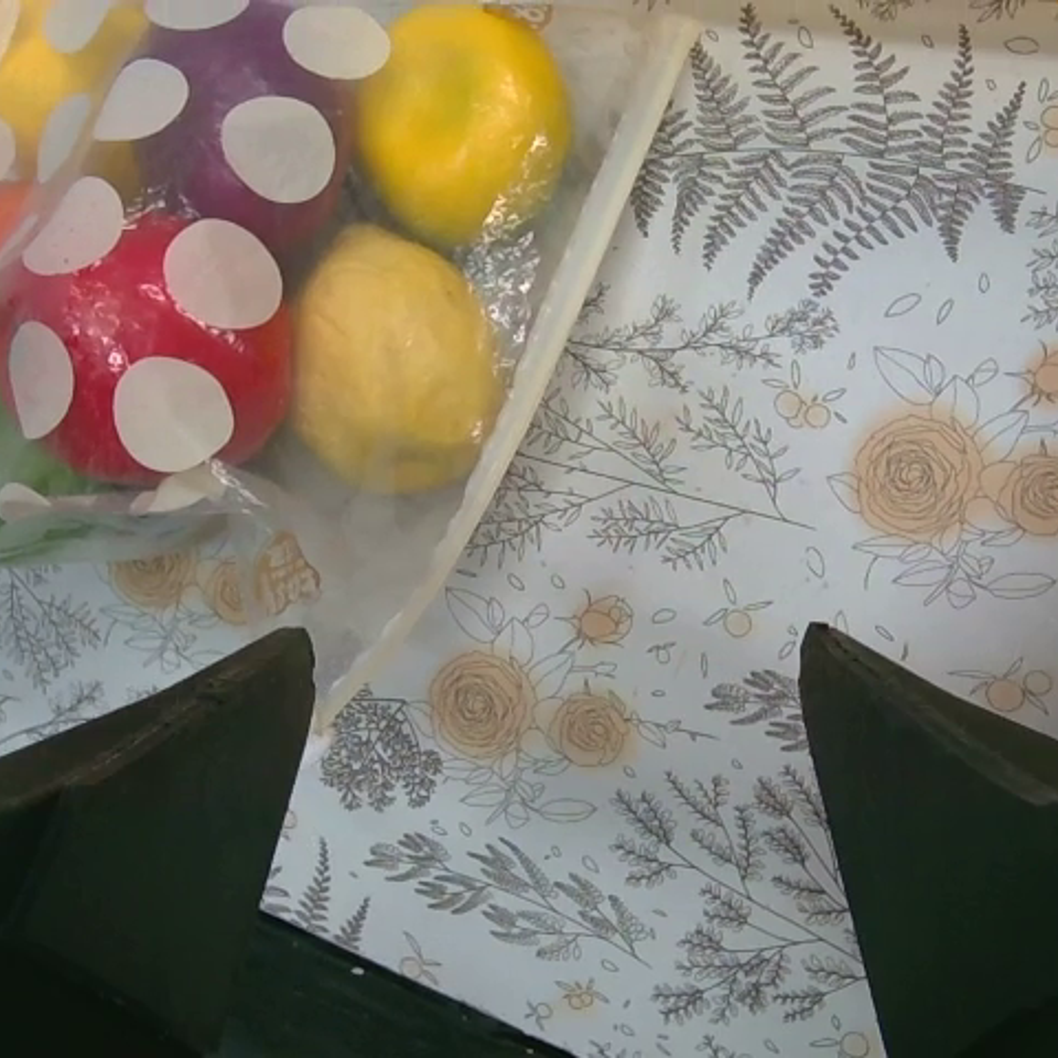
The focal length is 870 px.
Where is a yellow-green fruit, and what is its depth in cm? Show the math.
Location: (397, 395)
Opposite edges: (393, 492), (404, 239)
Apparent size = √((404 − 393)² + (492 − 239)²) = 253 px
True size ≈ 7.8 cm
Distance = focal length × true size / apparent size = 870 × 7.8 / 253 = 26.8 cm
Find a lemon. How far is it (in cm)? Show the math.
Location: (466, 115)
Opposite edges: (360, 126), (569, 126)
Apparent size = 569 − 360 = 209 px
True size ≈ 6.6 cm
Distance = focal length × true size / apparent size = 870 × 6.6 / 209 = 27.5 cm
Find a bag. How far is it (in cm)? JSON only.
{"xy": [236, 292], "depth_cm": 23.1}
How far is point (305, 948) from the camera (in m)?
0.331
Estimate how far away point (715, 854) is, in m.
0.301
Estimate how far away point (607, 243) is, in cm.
30.8
